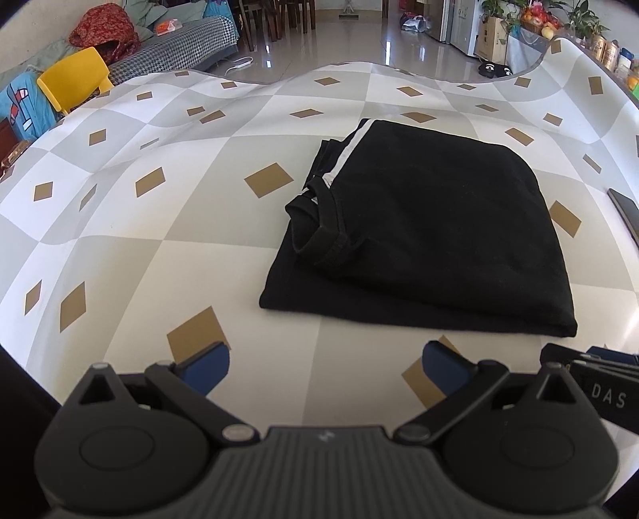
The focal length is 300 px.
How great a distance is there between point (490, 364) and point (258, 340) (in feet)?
0.50

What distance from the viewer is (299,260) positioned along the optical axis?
223 millimetres

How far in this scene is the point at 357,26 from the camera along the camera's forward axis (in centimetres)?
256.7

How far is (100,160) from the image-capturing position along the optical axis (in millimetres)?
460

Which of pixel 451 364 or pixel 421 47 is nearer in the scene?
pixel 451 364

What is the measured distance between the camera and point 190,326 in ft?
0.68

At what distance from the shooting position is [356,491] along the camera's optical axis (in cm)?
4.3

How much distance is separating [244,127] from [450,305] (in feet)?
1.23

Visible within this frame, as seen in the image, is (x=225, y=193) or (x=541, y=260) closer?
(x=541, y=260)

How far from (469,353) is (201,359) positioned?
0.17m

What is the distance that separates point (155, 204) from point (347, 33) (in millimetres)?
3035

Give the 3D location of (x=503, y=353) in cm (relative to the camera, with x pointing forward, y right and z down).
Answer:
(18.3, 12.9, 5.7)

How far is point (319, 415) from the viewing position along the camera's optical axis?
16.8cm

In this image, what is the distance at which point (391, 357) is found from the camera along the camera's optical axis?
0.617 ft

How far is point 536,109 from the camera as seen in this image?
0.49m

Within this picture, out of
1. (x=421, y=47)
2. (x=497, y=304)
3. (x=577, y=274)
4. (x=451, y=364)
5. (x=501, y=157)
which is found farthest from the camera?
(x=421, y=47)

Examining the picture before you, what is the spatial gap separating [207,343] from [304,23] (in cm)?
330.4

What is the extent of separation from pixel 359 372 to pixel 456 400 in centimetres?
11.5

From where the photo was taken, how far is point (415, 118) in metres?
0.38

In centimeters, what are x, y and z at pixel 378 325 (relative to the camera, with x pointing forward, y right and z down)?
(20.1, 3.6, 3.5)

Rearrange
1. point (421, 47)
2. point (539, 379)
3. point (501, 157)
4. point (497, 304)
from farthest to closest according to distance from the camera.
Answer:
1. point (421, 47)
2. point (501, 157)
3. point (497, 304)
4. point (539, 379)

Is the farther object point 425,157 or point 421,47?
point 421,47

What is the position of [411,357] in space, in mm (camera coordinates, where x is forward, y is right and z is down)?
(187, 57, 55)
